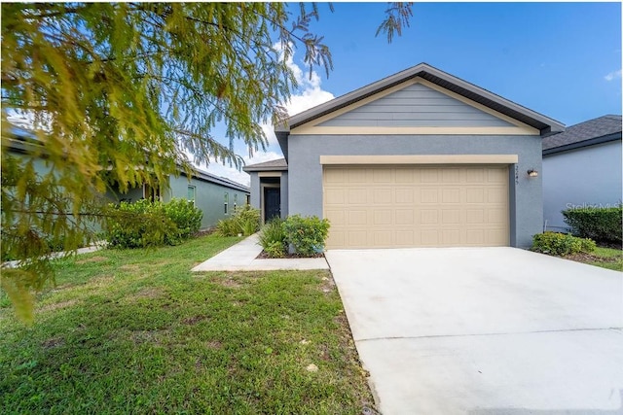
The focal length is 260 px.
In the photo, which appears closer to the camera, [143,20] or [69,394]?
[143,20]

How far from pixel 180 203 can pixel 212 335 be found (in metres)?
8.68

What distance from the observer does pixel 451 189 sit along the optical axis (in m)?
7.74

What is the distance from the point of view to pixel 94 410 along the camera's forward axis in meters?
1.90

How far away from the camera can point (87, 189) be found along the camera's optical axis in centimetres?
114

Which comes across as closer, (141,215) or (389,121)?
(141,215)

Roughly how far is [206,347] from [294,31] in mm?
3045

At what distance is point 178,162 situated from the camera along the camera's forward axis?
93.7 inches

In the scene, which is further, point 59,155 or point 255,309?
point 255,309

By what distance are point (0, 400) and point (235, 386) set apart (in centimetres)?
178

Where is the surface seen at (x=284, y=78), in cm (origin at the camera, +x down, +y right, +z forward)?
(-118, -24, 238)

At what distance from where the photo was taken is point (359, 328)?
3.10m

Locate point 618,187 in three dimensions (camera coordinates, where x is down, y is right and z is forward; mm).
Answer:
(-703, 10559, 8961)

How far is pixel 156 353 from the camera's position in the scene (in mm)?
2580

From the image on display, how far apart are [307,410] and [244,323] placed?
4.96ft

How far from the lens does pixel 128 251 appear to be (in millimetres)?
8180

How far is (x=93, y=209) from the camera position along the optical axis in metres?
1.88

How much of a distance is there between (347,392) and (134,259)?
716 cm

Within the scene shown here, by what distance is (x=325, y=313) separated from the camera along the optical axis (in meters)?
3.42

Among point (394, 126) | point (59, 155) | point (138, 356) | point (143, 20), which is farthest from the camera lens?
point (394, 126)

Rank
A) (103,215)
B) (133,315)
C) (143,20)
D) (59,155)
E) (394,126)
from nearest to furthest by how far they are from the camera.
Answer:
(59,155), (143,20), (103,215), (133,315), (394,126)

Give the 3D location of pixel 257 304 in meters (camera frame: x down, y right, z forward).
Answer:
(1.39, -0.77, 3.71)

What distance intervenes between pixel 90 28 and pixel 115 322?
3275 mm
